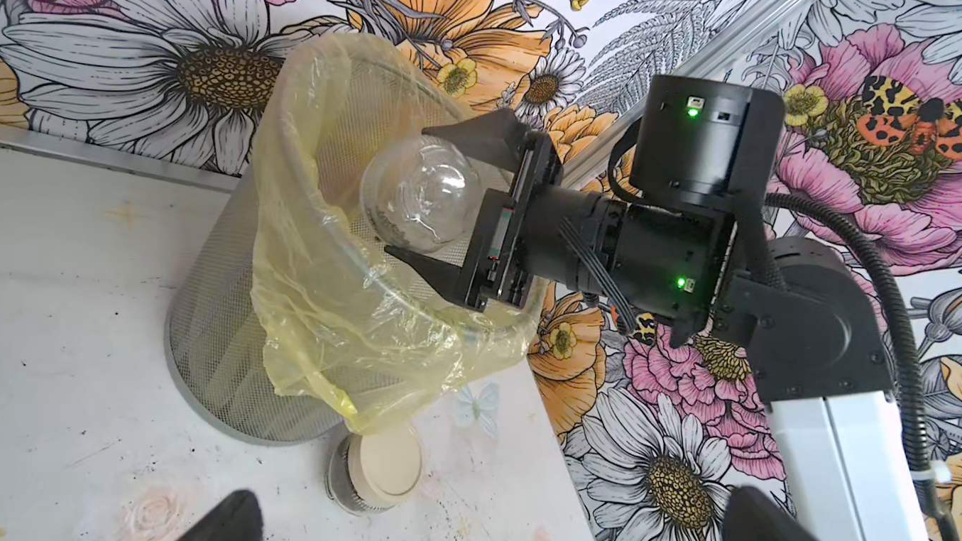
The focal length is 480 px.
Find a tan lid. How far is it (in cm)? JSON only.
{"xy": [384, 455], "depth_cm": 45.5}
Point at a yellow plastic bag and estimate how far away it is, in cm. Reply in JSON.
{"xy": [375, 346], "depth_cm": 27.7}
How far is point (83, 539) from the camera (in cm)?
33.5
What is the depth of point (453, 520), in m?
0.56
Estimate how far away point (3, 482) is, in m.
0.32
